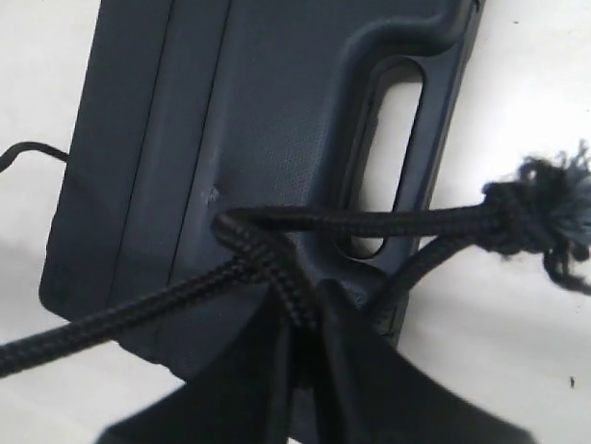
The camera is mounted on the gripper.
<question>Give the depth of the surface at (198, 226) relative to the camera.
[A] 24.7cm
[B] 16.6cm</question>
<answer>[A]</answer>
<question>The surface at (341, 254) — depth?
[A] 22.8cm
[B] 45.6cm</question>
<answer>[A]</answer>
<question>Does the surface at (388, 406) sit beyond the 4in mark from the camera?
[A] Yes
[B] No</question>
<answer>[B]</answer>
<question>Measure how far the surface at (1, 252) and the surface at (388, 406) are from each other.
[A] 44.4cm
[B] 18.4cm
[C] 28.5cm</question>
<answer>[A]</answer>
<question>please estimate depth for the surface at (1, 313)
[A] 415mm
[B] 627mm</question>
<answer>[A]</answer>
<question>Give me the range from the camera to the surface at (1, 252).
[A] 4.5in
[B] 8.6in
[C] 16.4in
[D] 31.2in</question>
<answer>[C]</answer>
